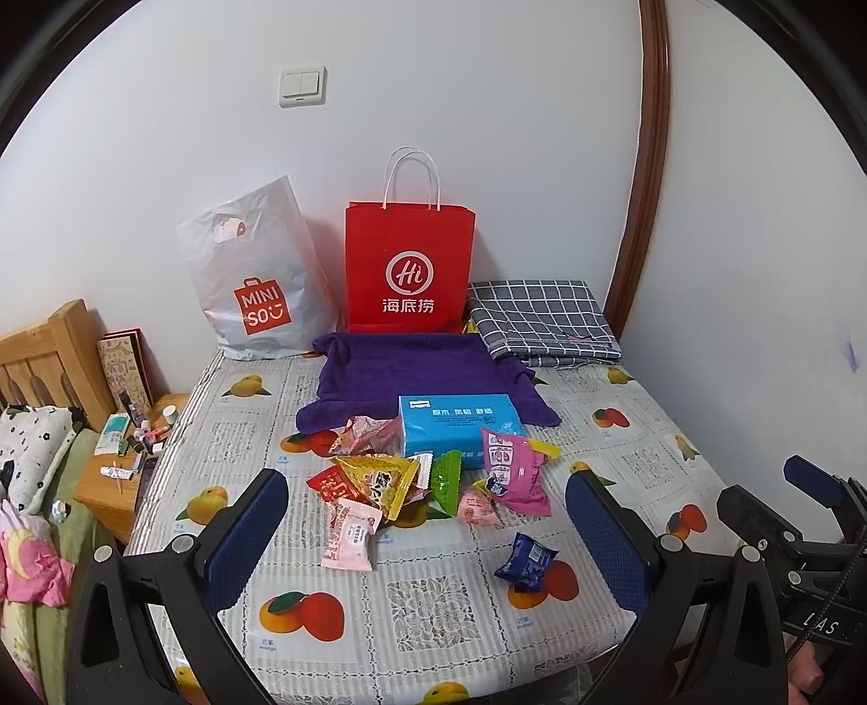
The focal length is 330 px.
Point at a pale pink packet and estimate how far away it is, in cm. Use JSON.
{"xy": [356, 522], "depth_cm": 31.4}
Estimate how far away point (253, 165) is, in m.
0.49
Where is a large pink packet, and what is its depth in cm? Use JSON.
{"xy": [513, 463], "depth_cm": 35.5}
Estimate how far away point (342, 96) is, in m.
0.45
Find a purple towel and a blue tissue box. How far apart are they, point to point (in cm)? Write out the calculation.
Purple towel: pixel (368, 370), depth ≈ 58.5 cm
Blue tissue box: pixel (438, 424), depth ≈ 40.3 cm
Gap in the image plane ≈ 13.6 cm
Depth gap = 58.5 - 40.3 = 18.2 cm
Total distance = √(gap in the image plane² + depth gap²) = √(13.6² + 18.2²) = 22.7 cm
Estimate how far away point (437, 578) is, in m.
0.30
